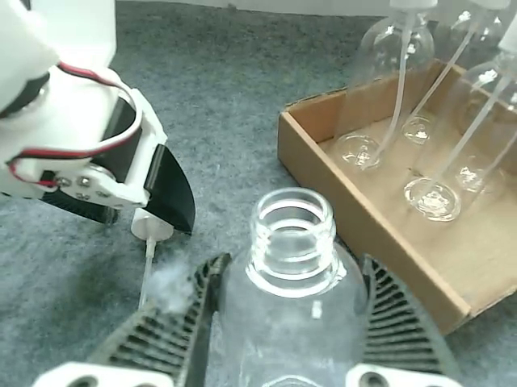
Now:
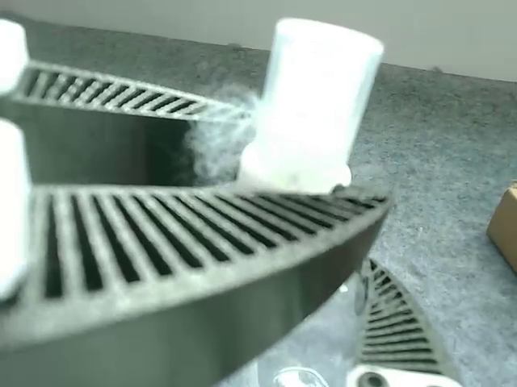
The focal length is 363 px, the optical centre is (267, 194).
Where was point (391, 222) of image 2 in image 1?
[191, 165]
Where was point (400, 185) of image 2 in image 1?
[199, 127]
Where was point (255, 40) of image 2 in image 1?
out of view
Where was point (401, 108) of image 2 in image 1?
[198, 49]
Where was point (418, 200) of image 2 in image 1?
[217, 139]
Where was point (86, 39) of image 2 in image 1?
out of view
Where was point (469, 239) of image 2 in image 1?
[264, 167]
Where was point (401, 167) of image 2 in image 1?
[199, 109]
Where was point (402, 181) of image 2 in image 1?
[202, 122]
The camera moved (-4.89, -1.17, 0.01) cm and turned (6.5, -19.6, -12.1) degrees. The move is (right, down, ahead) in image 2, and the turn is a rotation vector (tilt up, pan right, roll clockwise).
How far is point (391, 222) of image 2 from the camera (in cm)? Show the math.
Match in image 1: (191, 165)
Lens distortion: small
Corrected for the turn = (191, 165) rotated by (-6.5, 19.6, 12.1) degrees = (319, 204)
Shift in x = 319 − 391 = -72 px
Pixels from centre = 319 − 267 = 52 px
Depth = (focal length × move right − pixels from centre × move ahead) / shift = (363 × (-4.89) − 52 × 0.01) / (-72) = (-1775.07 − 0.52) / (-72) = -1775.59 / (-72) = 24.7 cm
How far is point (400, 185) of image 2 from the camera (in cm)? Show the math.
Match in image 1: (199, 127)
Lens distortion: small
Corrected for the turn = (199, 127) rotated by (-6.5, 19.6, 12.1) degrees = (335, 170)
Shift in x = 335 − 400 = -65 px
Pixels from centre = 335 − 267 = 68 px
Depth = (focal length × move right − pixels from centre × move ahead) / shift = (363 × (-4.89) − 68 × 0.01) / (-65) = (-1775.07 − 0.68) / (-65) = -1775.75 / (-65) = 27.3 cm
